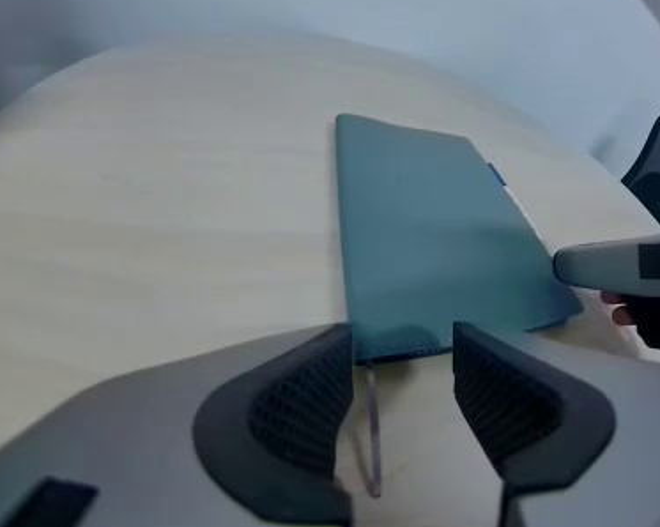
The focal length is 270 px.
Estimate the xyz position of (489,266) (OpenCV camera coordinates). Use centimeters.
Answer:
(9.9, 0.6, 15.1)

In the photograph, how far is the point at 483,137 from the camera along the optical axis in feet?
1.012

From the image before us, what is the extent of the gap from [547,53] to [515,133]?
57.4cm

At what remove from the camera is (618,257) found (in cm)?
9.4

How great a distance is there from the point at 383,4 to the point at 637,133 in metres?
1.518

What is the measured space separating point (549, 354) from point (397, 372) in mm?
83

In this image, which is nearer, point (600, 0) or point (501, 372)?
point (501, 372)

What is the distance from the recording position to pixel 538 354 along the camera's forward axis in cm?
6.9

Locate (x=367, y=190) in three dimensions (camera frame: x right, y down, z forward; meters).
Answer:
(0.025, -0.052, 0.185)

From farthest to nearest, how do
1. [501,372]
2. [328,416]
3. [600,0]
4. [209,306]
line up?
[600,0], [209,306], [328,416], [501,372]

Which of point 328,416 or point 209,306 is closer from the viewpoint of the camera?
point 328,416

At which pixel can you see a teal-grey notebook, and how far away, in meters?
(427, 234), 0.163 meters

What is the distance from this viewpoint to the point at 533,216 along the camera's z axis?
0.699 ft

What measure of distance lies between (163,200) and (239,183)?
0.170 ft

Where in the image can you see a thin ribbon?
(376, 444)

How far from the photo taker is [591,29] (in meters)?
0.374

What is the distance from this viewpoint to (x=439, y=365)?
142 mm

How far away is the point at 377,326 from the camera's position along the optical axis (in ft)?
0.465

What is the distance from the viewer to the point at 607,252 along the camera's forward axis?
100 millimetres
